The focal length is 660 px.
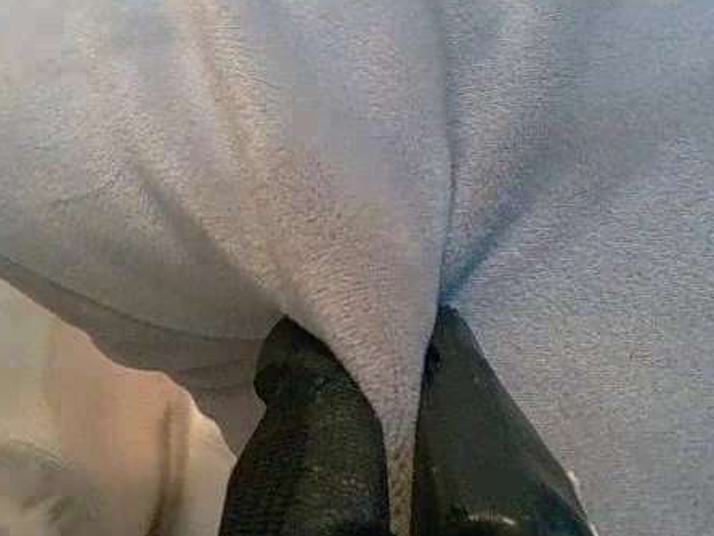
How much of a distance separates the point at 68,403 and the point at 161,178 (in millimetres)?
232

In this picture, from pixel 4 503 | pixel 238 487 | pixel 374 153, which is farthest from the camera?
pixel 4 503

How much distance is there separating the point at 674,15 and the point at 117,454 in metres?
0.288

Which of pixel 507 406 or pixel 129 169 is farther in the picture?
pixel 129 169

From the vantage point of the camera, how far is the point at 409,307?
74 millimetres

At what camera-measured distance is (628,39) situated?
11.2 centimetres

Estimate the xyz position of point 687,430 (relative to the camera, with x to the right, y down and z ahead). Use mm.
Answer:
(43, 21, 87)

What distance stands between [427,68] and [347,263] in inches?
1.56

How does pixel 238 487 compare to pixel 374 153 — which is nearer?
pixel 238 487

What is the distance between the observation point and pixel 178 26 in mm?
100

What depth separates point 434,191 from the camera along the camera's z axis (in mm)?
90

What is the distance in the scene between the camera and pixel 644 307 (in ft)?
0.318

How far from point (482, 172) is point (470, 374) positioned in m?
0.040

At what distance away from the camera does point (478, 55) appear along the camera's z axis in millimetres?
104

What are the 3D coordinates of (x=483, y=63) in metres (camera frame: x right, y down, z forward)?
(0.020, -0.032, 0.104)

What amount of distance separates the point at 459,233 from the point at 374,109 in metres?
0.021

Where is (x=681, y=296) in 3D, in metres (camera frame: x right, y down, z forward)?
(0.047, 0.004, 0.097)

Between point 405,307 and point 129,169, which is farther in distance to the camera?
point 129,169

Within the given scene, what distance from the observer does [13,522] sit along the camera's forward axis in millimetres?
208

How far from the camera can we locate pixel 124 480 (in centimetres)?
30.2

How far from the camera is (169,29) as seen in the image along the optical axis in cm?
10.1

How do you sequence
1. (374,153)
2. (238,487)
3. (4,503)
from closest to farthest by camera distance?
(238,487) → (374,153) → (4,503)

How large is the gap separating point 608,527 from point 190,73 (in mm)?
84
